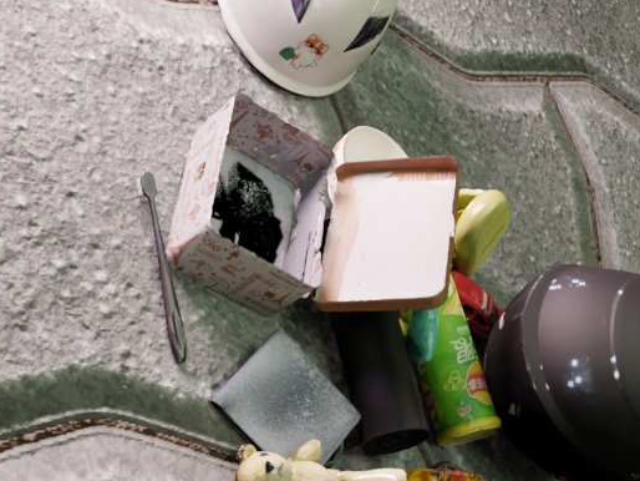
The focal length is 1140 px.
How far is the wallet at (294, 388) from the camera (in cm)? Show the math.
Edges: (243, 362), (335, 453)
Real size parallel to the image plane ≈ 11.9 cm
Size in pixels = √((335 − 243)² + (453 − 362)²) = 129 px
Depth = focal length × real size / size in pixels = 1140 × 11.9 / 129 = 105.2 cm
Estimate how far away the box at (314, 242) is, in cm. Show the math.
Edges: (173, 209), (454, 209)
Real size parallel to the image plane ≈ 27.1 cm
Size in pixels = 454 − 173 = 281 px
Depth = focal length × real size / size in pixels = 1140 × 27.1 / 281 = 109.9 cm
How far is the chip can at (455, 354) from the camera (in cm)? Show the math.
Edges: (448, 285), (494, 432)
Real size parallel to the image plane ≈ 16.5 cm
Size in pixels = √((494 − 448)² + (432 − 285)²) = 154 px
Depth = focal length × real size / size in pixels = 1140 × 16.5 / 154 = 122.1 cm
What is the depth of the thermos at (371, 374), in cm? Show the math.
Edges: (362, 311), (398, 451)
Real size parallel to the image plane ≈ 14.4 cm
Size in pixels = √((398 − 362)² + (451 − 311)²) = 145 px
Depth = focal length × real size / size in pixels = 1140 × 14.4 / 145 = 113.2 cm
